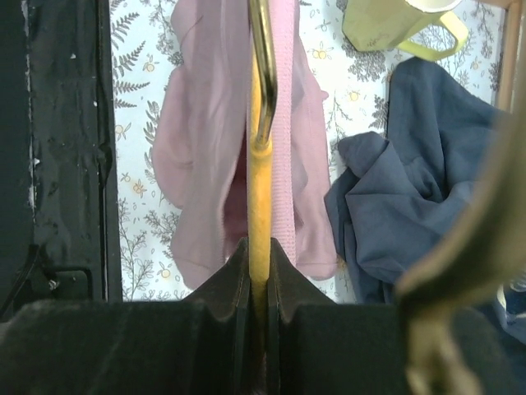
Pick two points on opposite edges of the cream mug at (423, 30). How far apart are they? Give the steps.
Physical size: about 12.6 cm
Edges: (343, 30), (468, 30)
Size in the image = 468 - 343 = 125 px
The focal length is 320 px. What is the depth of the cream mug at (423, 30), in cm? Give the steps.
Distance from the camera = focal length * physical size / size in the image = 320 * 12.6 / 125 = 32.3 cm
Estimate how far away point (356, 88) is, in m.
0.384
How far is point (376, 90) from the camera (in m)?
0.389
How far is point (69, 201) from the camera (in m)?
0.331
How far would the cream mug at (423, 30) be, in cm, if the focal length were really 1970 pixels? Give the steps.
Distance from the camera = focal length * physical size / size in the image = 1970 * 12.6 / 125 = 198.6 cm
